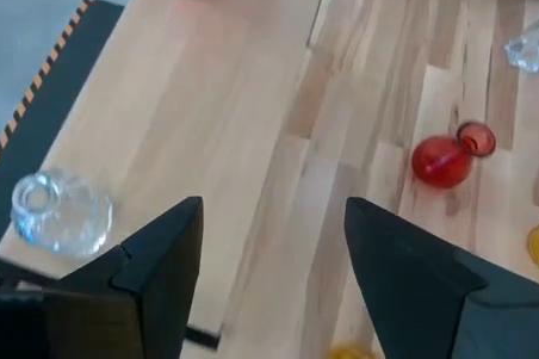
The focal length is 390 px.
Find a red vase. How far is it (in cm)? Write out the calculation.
Pixel: (445, 154)
Edge pixels: (422, 180), (481, 124)
Size in the image = sqrt((481 - 422)**2 + (180 - 124)**2) = 81 px
Real size ~ 9.8 cm
Distance from the camera = focal length * real size / size in the image = 390 * 9.8 / 81 = 47.2 cm
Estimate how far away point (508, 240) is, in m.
0.478
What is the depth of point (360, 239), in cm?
9.5
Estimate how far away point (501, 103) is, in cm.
54.9
